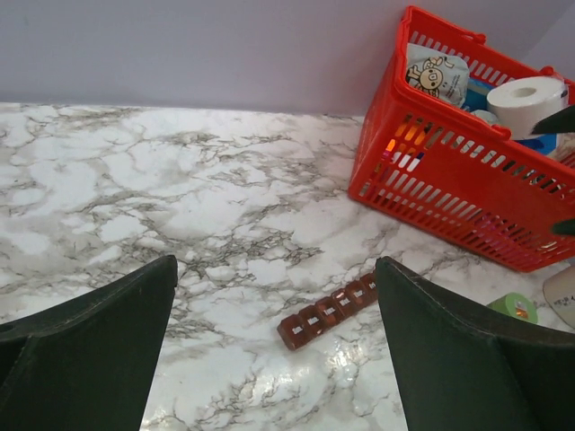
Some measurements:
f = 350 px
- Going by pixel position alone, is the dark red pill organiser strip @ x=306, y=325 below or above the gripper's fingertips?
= Below
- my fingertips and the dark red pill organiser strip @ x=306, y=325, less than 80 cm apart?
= Yep
